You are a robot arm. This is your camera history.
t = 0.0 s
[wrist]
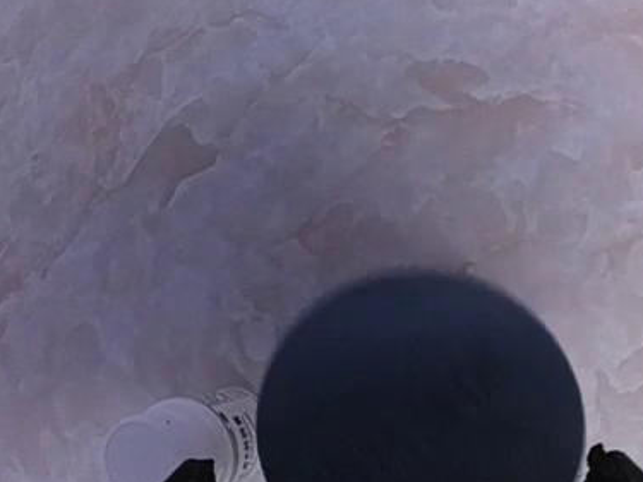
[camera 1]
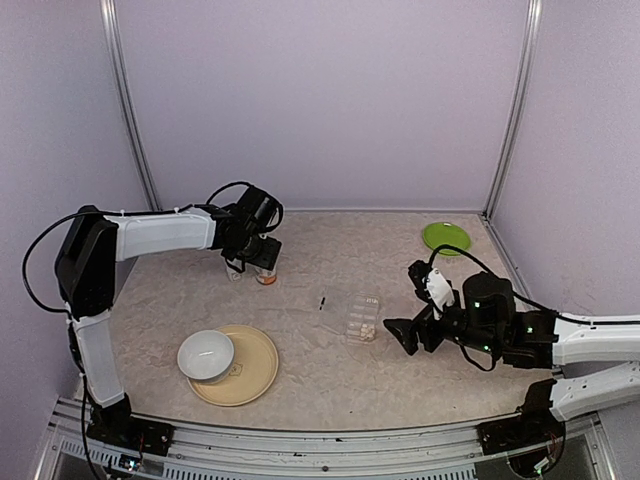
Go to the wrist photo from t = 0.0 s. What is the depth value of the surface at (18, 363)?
I'd estimate 250 mm.
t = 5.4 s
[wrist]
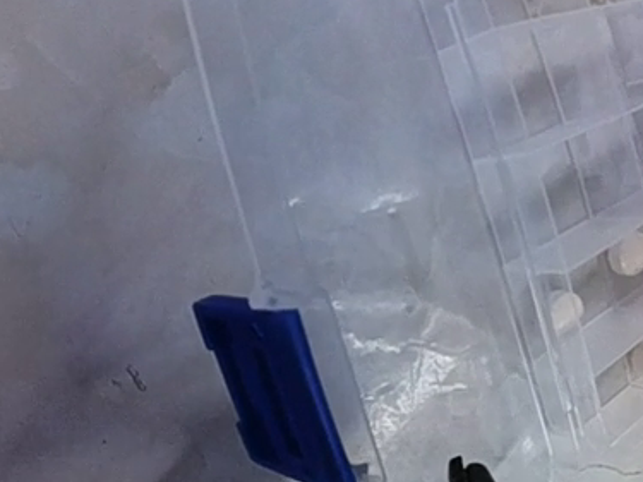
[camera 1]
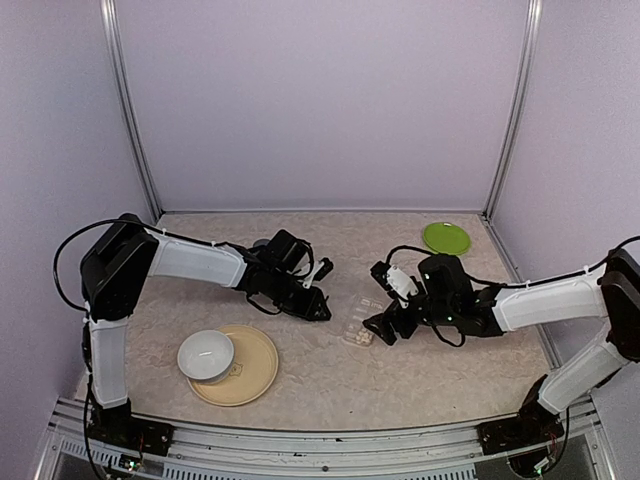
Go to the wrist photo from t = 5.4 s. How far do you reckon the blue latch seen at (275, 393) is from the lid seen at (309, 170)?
~55 mm
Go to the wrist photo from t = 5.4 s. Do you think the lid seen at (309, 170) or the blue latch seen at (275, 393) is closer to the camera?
Closer: the blue latch
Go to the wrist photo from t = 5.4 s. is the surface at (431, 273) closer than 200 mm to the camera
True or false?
true
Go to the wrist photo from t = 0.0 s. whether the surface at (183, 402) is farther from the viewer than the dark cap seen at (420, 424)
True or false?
true
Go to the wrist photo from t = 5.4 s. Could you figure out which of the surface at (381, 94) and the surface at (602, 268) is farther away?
Farther: the surface at (602, 268)
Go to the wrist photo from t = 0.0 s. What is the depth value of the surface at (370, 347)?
111 mm from the camera.
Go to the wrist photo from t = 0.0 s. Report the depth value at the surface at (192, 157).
Roughly 233 mm from the viewpoint.
